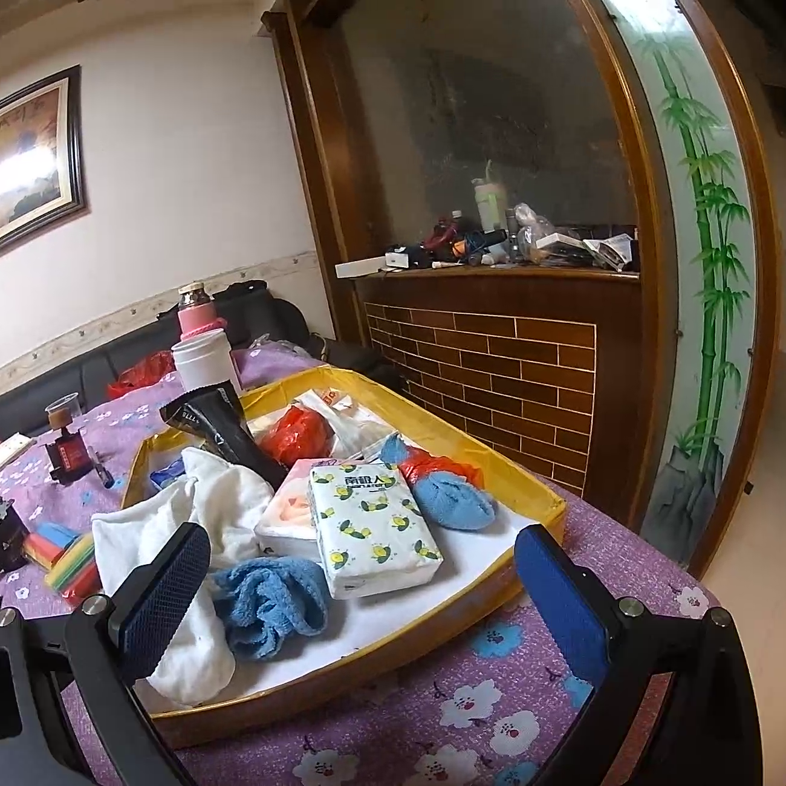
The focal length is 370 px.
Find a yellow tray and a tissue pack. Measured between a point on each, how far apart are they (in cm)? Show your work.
Yellow tray: pixel (537, 484), depth ≈ 16.3 cm
Tissue pack: pixel (373, 532), depth ≈ 17.1 cm
Offset in the image plane ≈ 8.2 cm
Depth offset = 17.1 − 16.3 = 0.8 cm
Total distance = √(offset in the image plane² + depth offset²) = √(8.2² + 0.8²) = 8.2 cm
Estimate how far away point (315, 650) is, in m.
0.152
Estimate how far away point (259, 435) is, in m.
0.338
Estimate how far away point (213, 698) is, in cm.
12.9
